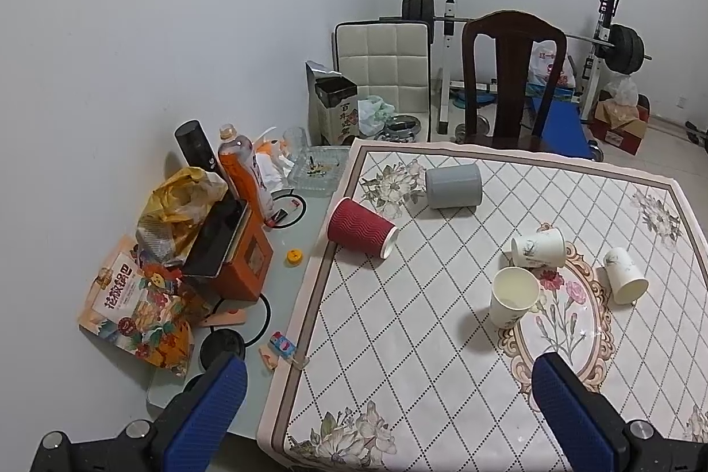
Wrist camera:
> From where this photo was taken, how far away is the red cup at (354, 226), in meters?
I'd say 0.605 meters.
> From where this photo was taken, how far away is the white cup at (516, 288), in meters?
I'd say 0.498 meters.
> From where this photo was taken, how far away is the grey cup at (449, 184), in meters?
I'd say 0.653 meters.
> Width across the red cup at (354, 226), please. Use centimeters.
Probably around 7.7 centimeters.
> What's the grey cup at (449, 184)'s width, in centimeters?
10.7 centimeters wide.
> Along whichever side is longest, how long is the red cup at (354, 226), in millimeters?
Maybe 120 millimeters.
